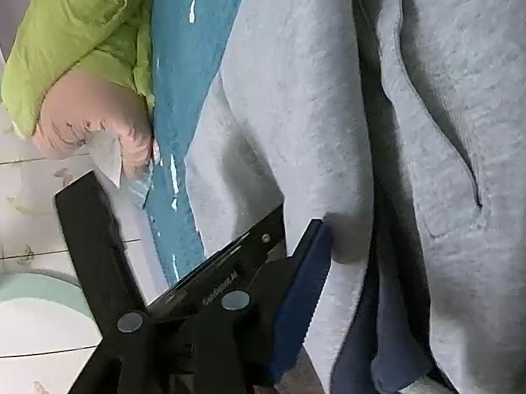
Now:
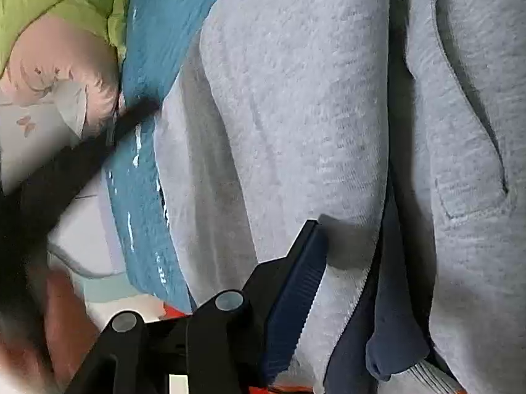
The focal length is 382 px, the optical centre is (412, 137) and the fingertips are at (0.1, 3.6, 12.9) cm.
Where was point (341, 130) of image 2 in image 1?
[319, 159]
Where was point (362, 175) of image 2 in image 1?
[346, 200]
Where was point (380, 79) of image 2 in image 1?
[352, 110]
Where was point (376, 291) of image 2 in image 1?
[376, 311]
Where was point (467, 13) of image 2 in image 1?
[431, 36]
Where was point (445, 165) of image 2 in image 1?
[424, 188]
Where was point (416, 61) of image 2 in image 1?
[388, 90]
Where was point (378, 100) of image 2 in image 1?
[352, 130]
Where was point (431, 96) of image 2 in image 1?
[403, 122]
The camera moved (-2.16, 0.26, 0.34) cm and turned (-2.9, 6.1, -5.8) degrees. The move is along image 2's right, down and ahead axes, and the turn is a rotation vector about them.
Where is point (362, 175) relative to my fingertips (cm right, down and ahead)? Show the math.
Same point in image 1: (346, 200)
Lens distortion: small
With the camera's turn undone = (346, 200) rotated by (2.9, -6.1, 5.8) degrees = (299, 172)
Disparity in x = 299 - 362 = -63 px
Pixels from centre = 299 - 412 = -113 px
Depth = (focal length * move right - pixels from centre * move ahead) / disparity = (382 * (-2.16) - (-113) * 0.34) / (-63) = (-825.12 - (-38.42)) / (-63) = -786.7 / (-63) = 12.5 cm
Right of the camera = (x - centre x) * depth / focal length = (362 - 412) * 12.5 / 382 = -1.6 cm
Down from the camera = (y - centre y) * depth / focal length = (175 - 137) * 12.5 / 382 = 1.2 cm
From the fingertips = (right, down, depth) - fingertips = (-1.6, 1.2, 12.5) - (0.1, 3.6, 12.9) = (-1.7, -2.4, -0.4) cm
Between the fingers? no
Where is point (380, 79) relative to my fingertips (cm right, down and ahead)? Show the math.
Same point in image 1: (352, 110)
Lens distortion: small
With the camera's turn undone = (352, 110) rotated by (2.9, -6.1, 5.8) degrees = (313, 81)
Disparity in x = 313 - 380 = -67 px
Pixels from centre = 313 - 412 = -99 px
Depth = (focal length * move right - pixels from centre * move ahead) / disparity = (382 * (-2.16) - (-99) * 0.34) / (-67) = (-825.12 - (-33.66)) / (-67) = -791.46 / (-67) = 11.8 cm
Right of the camera = (x - centre x) * depth / focal length = (380 - 412) * 11.8 / 382 = -1.0 cm
Down from the camera = (y - centre y) * depth / focal length = (79 - 137) * 11.8 / 382 = -1.8 cm
From the fingertips = (right, down, depth) - fingertips = (-1.0, -1.8, 11.8) - (0.1, 3.6, 12.9) = (-1.1, -5.4, -1.1) cm
Between the fingers? no
